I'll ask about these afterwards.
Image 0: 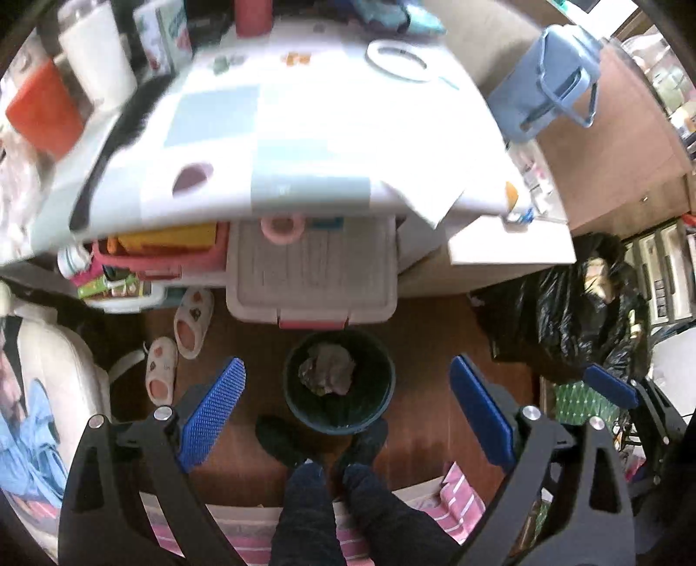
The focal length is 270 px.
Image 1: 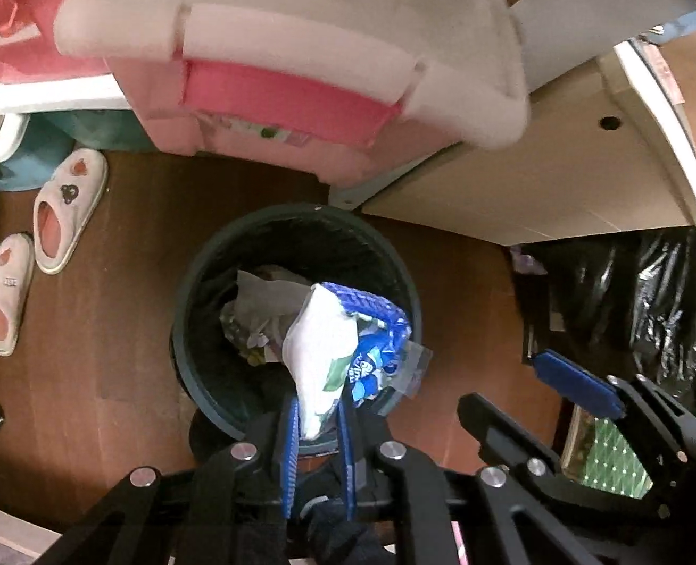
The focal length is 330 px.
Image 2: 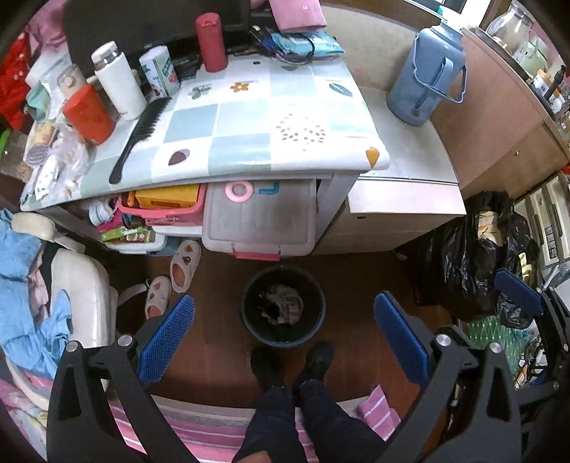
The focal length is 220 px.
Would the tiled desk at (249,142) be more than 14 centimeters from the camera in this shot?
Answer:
yes
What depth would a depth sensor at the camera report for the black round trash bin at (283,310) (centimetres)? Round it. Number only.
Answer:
86
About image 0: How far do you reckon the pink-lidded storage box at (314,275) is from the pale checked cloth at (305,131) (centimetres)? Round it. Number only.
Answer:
22
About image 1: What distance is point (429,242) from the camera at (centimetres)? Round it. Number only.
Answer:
73
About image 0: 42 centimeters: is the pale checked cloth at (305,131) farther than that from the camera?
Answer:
no
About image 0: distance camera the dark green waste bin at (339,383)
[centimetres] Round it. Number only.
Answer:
80
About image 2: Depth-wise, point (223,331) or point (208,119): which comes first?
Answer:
point (208,119)
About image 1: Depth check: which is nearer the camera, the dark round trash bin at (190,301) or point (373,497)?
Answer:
point (373,497)
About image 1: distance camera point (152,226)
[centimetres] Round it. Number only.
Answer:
53
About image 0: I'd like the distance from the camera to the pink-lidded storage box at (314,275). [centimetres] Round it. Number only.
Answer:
39
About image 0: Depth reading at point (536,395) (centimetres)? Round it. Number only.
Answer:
100
